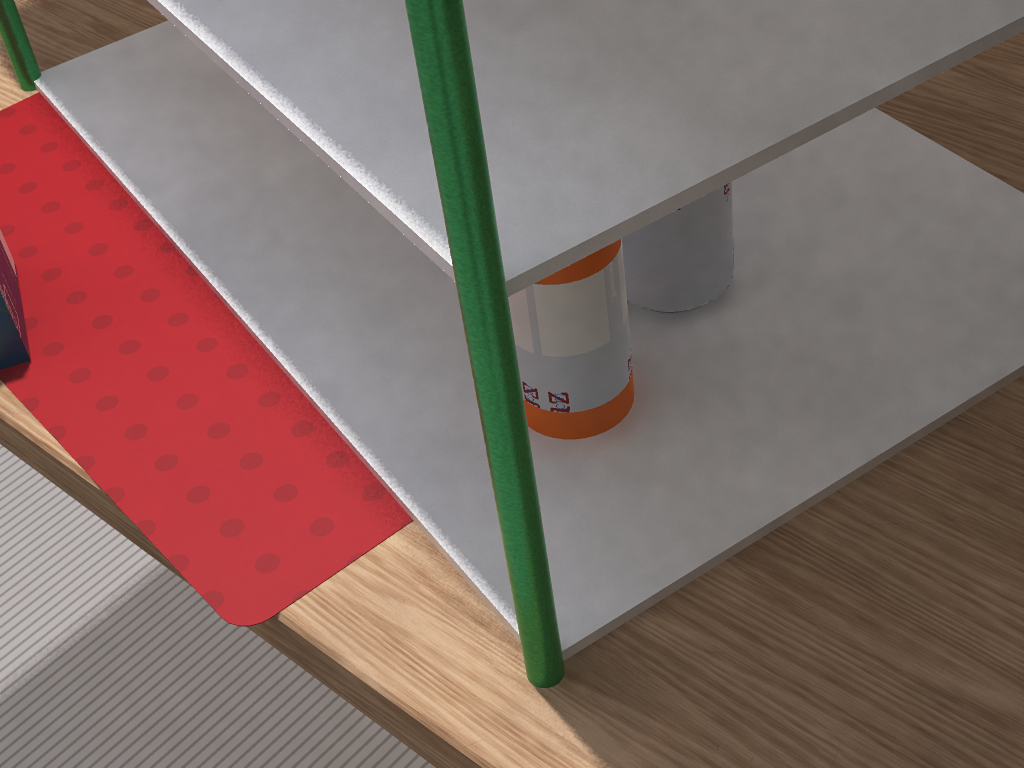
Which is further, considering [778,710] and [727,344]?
[727,344]

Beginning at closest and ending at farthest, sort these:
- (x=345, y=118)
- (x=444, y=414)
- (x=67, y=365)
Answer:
(x=345, y=118), (x=444, y=414), (x=67, y=365)

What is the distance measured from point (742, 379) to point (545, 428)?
0.08 m

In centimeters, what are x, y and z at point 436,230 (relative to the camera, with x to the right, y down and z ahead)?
(-2.2, -4.4, 43.8)

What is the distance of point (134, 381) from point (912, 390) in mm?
329

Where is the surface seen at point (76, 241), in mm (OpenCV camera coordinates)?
(-213, -70, 750)

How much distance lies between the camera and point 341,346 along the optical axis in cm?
66.2

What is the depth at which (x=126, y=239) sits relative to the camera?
0.75 metres

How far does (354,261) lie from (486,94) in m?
0.23

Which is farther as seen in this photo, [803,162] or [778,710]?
[803,162]

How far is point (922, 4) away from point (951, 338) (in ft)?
0.56

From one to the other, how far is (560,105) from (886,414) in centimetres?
20.1

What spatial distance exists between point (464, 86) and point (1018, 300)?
13.76 inches

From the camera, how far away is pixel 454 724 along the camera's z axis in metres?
0.52

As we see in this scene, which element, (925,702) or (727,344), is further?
(727,344)

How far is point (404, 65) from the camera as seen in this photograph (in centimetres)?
50.6

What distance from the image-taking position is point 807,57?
482mm

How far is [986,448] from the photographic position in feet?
1.92

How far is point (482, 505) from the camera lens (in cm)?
58.5

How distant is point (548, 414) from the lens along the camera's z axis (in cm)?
59.8

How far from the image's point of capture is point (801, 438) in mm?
591

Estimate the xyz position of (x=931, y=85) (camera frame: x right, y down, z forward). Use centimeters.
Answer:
(20.9, -14.9, 76.4)

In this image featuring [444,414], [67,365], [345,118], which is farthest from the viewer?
[67,365]
